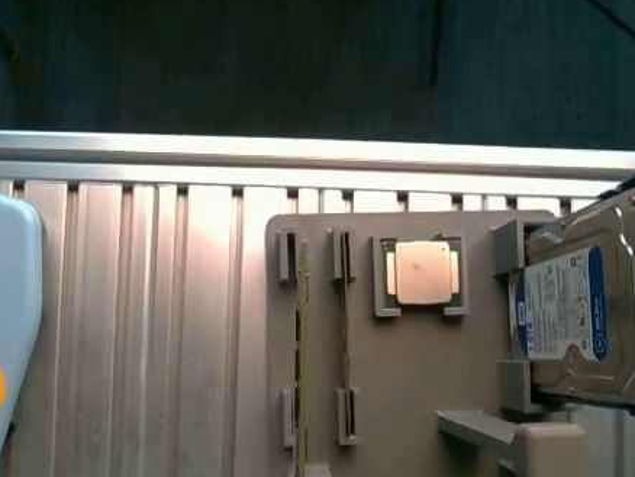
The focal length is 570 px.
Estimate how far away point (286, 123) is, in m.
1.264
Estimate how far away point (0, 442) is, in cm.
37.0
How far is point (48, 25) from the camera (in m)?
1.271
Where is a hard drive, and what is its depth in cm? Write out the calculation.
Pixel: (602, 292)
Opposite edges: (604, 199), (604, 403)
Apparent size = 403 - 199 = 204 px
Physical size ~ 10.3 cm
Distance from the camera = focal length * physical size / apparent size = 570 * 10.3 / 204 = 28.8 cm
